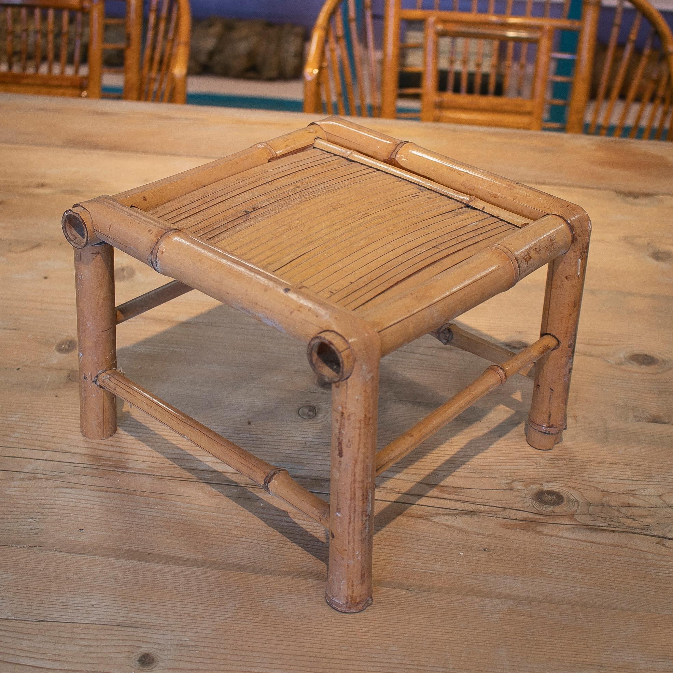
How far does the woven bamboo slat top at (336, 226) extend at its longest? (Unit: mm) roughly 266 millimetres
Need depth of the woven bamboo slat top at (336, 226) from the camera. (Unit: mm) roughly 895 millimetres
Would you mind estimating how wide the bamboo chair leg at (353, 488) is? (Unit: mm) roughly 28 millimetres
